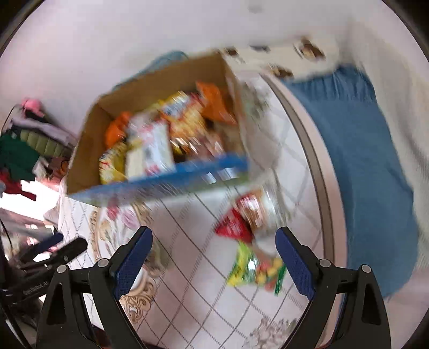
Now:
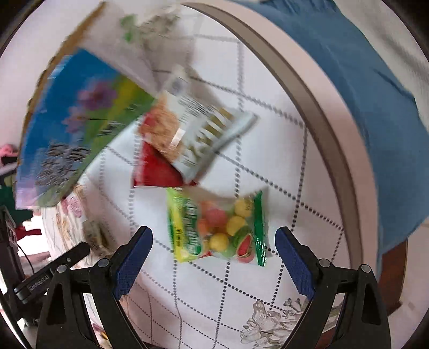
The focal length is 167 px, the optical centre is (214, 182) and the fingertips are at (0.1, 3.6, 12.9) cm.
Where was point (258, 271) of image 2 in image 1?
[272, 297]
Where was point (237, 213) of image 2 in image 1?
[273, 265]
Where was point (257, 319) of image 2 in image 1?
[260, 330]
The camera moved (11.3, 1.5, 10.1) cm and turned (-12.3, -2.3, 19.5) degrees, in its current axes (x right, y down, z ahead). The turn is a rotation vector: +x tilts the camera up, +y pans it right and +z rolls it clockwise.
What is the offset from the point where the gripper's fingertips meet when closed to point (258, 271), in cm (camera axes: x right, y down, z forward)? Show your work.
In image 1: (272, 297)
Lens distortion: too large to triangulate
Estimated depth ~ 13.5 cm
Right of the camera ~ 4.1 cm
Down from the camera ~ 8.3 cm
From the fingertips = (right, down, depth) - fingertips = (4.1, 8.3, 13.5) - (0.1, 3.6, 12.9) = (4.0, 4.7, 0.6) cm
Between the fingers? no
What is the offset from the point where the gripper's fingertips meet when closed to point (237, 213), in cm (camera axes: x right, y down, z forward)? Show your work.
In image 1: (273, 265)
Lens distortion: too large to triangulate
Estimated depth ~ 13.3 cm
Right of the camera = (x - centre x) * depth / focal length = (237 - 214) * 13.3 / 167 = 1.8 cm
Down from the camera = (y - centre y) * depth / focal length = (213 - 182) * 13.3 / 167 = 2.5 cm
From the fingertips = (right, down, depth) - fingertips = (1.8, 2.5, 13.3) - (0.1, 3.6, 12.9) = (1.7, -1.1, 0.4) cm
Between the fingers? maybe
